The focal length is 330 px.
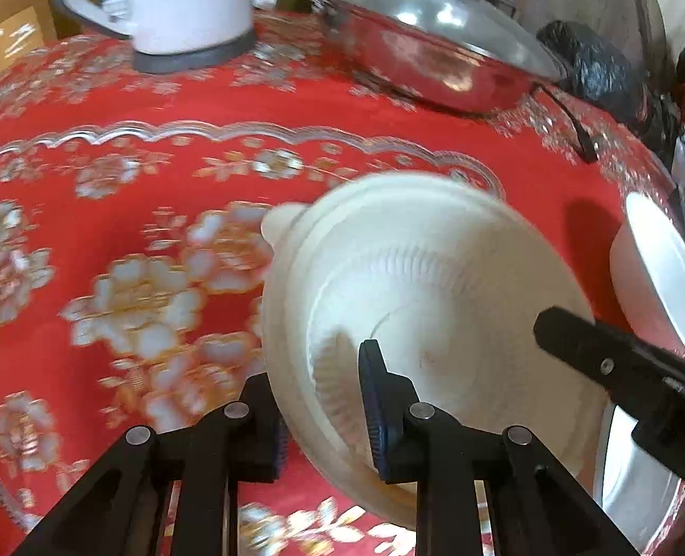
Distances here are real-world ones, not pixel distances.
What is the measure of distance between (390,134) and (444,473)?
226mm

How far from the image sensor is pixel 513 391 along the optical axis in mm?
132

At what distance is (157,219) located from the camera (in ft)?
0.527

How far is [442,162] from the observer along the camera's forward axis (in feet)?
0.732

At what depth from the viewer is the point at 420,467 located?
0.068 metres

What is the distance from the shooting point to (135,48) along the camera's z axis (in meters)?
0.217

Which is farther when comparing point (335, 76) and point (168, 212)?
point (335, 76)

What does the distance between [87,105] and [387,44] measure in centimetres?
26.8

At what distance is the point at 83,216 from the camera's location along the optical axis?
5.98 inches

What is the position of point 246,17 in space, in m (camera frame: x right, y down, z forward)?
(-0.090, -0.256, 0.234)

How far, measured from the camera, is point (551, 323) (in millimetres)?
117

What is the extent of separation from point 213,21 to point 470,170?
261mm

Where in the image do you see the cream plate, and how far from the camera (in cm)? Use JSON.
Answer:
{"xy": [436, 297], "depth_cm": 14.7}

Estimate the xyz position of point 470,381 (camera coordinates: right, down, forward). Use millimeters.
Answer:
(60, 49, 140)

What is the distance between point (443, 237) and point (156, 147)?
0.191 meters

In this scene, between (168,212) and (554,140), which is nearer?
(168,212)

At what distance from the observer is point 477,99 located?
23.0cm

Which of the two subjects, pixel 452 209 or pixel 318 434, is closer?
pixel 318 434
